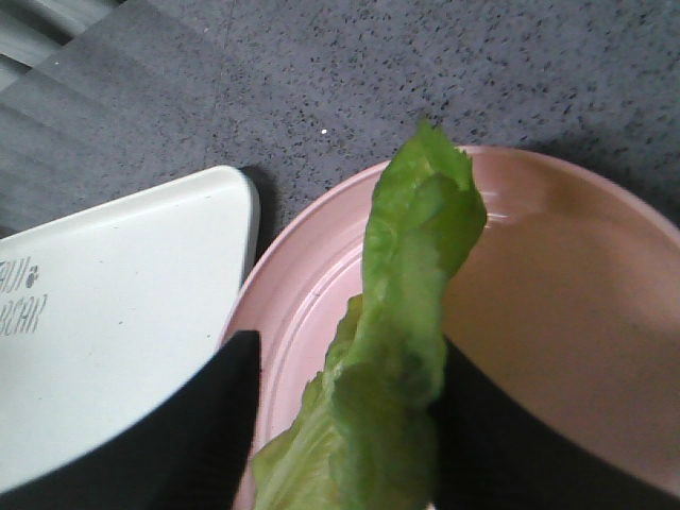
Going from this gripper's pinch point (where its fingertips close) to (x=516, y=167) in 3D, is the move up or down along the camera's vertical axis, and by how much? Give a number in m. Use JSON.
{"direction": "up", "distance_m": 0.053}

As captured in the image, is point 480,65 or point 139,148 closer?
point 480,65

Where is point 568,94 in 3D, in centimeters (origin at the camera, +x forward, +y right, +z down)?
(19.6, 8.5, -5.3)

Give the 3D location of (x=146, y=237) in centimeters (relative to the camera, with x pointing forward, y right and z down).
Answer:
(34.0, -12.4, -0.1)

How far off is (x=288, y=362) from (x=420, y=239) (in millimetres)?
131

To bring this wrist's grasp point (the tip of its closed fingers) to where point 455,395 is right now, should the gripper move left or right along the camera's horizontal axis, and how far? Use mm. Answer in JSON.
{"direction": "right", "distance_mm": 20}

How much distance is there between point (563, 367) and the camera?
16.3 cm

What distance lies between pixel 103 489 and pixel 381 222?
3.15 inches

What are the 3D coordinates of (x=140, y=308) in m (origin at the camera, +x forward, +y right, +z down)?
(0.320, -0.119, 0.042)

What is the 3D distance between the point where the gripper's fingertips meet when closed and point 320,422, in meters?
0.036

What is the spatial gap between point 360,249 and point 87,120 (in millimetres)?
377

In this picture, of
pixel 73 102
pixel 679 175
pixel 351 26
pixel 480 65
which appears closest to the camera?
pixel 679 175

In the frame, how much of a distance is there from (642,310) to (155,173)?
31.5 centimetres

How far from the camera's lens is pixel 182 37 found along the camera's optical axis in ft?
1.373

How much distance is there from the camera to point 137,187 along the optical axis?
0.382m

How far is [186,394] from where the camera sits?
0.287ft

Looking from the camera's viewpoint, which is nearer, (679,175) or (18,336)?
(679,175)

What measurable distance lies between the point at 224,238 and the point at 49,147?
337 millimetres

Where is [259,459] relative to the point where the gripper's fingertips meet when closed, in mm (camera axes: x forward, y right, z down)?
(21, -21, 29)

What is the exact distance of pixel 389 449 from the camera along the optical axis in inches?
3.52

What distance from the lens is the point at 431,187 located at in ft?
0.387

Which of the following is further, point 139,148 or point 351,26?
point 139,148

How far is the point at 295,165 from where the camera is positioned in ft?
0.921

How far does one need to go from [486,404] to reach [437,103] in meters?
0.173

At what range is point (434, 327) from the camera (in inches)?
3.82

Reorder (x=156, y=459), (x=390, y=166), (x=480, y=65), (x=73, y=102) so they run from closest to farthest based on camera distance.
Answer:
(x=156, y=459) → (x=390, y=166) → (x=480, y=65) → (x=73, y=102)

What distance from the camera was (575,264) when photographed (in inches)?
6.54
